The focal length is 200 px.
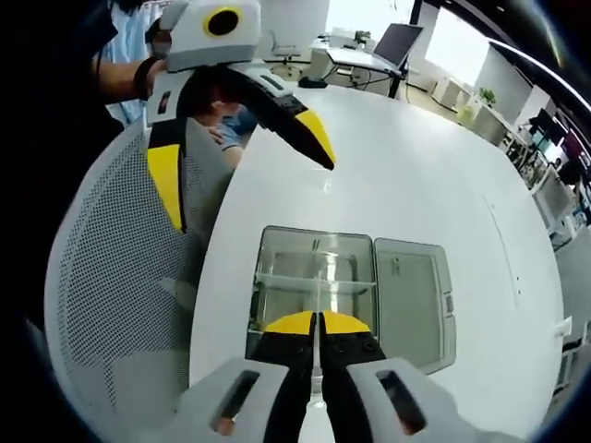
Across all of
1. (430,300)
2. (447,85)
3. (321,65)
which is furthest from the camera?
(447,85)

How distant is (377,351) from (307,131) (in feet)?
0.45

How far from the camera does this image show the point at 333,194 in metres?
0.29

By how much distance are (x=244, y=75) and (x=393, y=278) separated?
25.1 cm

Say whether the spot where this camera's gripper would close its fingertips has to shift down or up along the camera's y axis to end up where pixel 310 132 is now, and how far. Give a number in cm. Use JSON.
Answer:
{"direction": "up", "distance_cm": 12.0}

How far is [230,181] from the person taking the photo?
1.005 ft

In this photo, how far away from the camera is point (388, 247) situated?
0.22 meters

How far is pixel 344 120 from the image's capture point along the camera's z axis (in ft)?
1.40

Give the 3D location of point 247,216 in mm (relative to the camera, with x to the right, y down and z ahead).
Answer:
(-86, -10, 257)

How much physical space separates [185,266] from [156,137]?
0.19 meters

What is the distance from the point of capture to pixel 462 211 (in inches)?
12.23

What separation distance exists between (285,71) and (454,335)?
3995 millimetres

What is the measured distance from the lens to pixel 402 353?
0.526 ft

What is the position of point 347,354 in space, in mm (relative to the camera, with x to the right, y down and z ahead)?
(15, 53, 64)

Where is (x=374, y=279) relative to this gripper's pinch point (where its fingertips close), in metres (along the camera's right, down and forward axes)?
(0.053, 0.001, 0.056)

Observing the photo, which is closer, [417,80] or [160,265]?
[160,265]

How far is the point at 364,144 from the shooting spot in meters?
0.38

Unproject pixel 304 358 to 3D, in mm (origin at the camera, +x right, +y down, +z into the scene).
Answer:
(-2, 51, 61)

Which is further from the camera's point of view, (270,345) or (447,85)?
(447,85)

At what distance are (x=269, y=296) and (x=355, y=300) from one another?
0.325 ft

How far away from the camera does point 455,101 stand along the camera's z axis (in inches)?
110.77

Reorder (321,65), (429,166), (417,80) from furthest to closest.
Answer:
1. (417,80)
2. (321,65)
3. (429,166)

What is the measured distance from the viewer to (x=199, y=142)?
233 mm

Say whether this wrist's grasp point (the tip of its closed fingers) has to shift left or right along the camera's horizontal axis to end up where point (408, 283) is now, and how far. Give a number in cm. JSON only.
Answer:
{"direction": "right", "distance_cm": 10.6}

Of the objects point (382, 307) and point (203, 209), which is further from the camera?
point (203, 209)

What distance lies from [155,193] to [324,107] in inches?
17.80

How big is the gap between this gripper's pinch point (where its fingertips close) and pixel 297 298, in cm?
8.8
